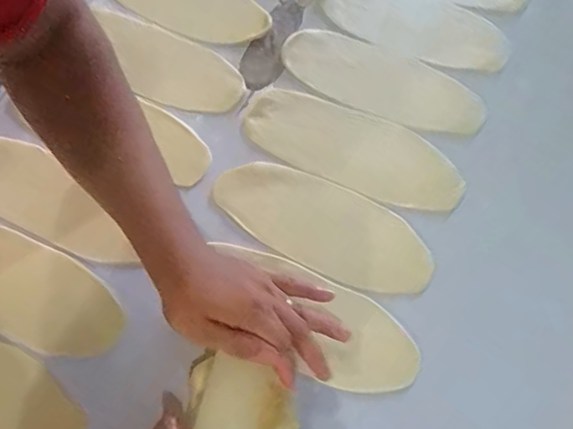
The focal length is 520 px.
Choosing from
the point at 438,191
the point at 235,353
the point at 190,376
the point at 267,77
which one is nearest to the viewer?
the point at 235,353

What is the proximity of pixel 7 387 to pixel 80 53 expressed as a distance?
288 mm

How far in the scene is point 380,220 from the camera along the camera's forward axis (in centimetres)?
51.9

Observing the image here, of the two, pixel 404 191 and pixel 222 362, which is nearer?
pixel 222 362

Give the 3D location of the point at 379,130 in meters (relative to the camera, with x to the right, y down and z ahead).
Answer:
(0.099, -0.088, 0.566)

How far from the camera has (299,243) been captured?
19.99 inches

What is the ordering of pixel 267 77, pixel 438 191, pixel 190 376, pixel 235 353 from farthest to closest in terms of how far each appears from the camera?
pixel 267 77, pixel 438 191, pixel 190 376, pixel 235 353

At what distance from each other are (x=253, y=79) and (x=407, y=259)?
262 mm

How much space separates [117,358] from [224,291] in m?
0.14

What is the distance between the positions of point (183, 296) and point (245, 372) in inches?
3.80

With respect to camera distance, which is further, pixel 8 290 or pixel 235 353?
pixel 8 290

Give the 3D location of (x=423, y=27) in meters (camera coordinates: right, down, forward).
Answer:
(0.158, -0.215, 0.624)

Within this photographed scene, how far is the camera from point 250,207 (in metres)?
0.52

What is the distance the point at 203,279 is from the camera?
39.8 centimetres

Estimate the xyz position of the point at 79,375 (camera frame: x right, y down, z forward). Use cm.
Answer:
(-18.2, 14.2, 44.5)

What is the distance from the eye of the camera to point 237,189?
52.7 cm

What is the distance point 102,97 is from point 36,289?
0.651 feet

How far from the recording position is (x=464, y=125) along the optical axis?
57.7 cm

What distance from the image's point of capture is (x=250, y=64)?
594mm

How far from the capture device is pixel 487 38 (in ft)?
2.02

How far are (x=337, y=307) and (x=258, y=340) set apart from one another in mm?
112

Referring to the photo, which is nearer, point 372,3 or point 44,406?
point 44,406

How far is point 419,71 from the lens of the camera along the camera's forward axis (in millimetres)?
601
